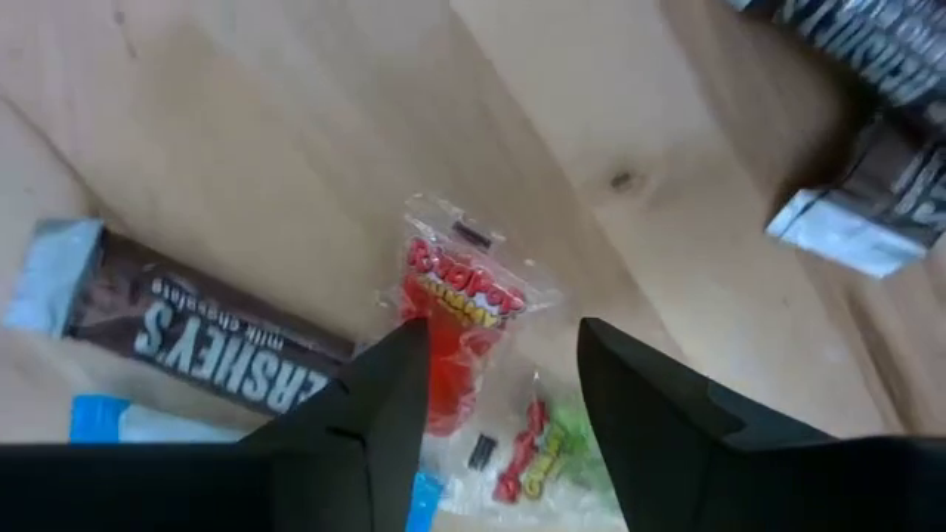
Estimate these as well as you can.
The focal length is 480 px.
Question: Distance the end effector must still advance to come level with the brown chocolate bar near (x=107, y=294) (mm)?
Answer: ~6 mm.

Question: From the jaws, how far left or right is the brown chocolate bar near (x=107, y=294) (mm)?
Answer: 96 mm to the left.

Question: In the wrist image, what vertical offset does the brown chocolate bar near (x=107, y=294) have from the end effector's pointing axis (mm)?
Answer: 10 mm up.

